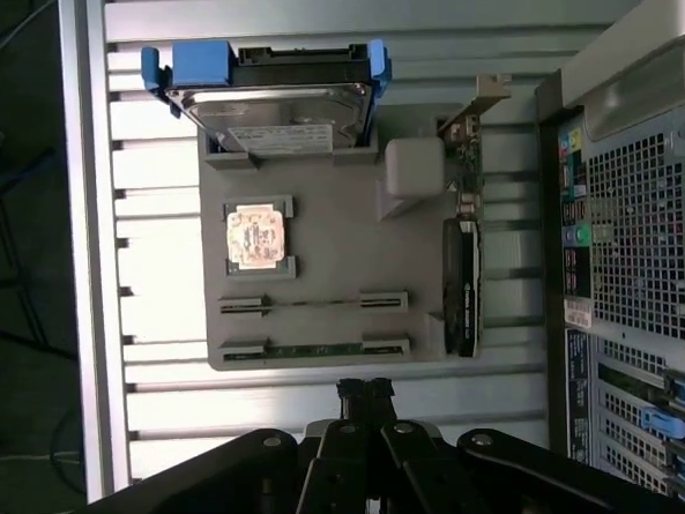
### How far apart, point to point, are point (144, 169) and point (187, 109)? (Unit: cm) Spell it out.
Sixteen centimetres

### Between point (609, 306) and the ram at (311, 348), what's closest to the camera?
Point (609, 306)

### When you look at this photo, can you tell me which of the two, point (52, 350) or the fixture at (347, 253), is positioned farther away from the camera that took it?
Point (52, 350)

### how far the fixture at (347, 253) from the ram at (311, 348)
(Unit: cm) Spell it out.
Eight centimetres

### From where this photo was taken, how far away is point (187, 109)? (Unit: cm) Spell it out.
Twenty-three centimetres

### So how far away from us is point (144, 169) in this picture? (Unit: cm) Spell it out.
Thirty-seven centimetres

